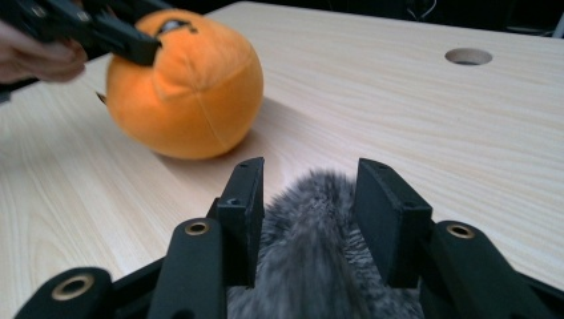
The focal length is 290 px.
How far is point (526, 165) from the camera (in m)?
0.212
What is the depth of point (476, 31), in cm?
39.2
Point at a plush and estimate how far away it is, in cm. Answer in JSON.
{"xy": [182, 103], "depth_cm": 20.0}
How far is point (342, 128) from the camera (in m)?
0.277
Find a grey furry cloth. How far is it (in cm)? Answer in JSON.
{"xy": [318, 277], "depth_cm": 15.2}
